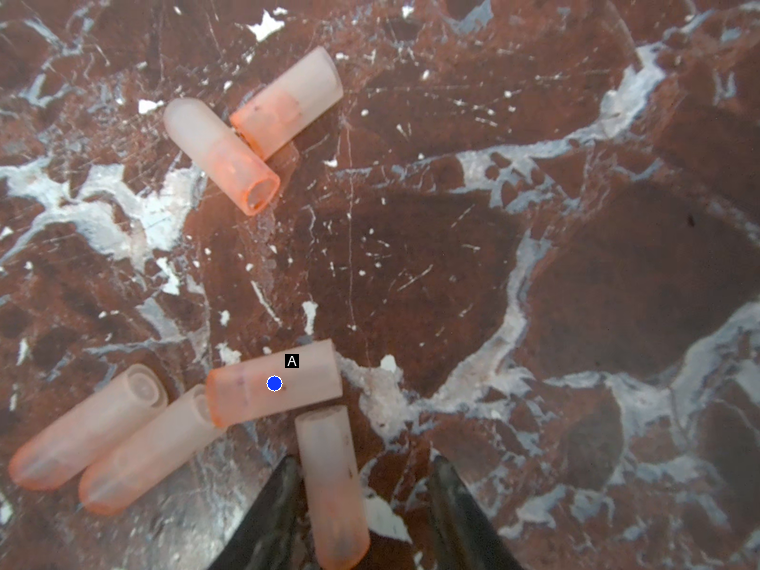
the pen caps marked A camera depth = 8.8 centimeters
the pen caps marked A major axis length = 3.6 centimeters
